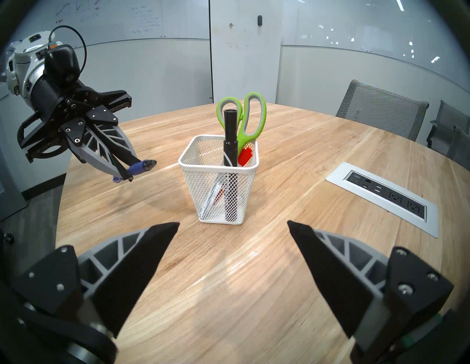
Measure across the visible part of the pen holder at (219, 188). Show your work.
True size ≈ 13.6 cm
Edge pixels: (214, 223), (220, 135)
Size in pixels = √((220 − 214)² + (223 − 135)²) = 88 px
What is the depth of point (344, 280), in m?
0.062
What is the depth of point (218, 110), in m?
0.268
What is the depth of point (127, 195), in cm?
32.7
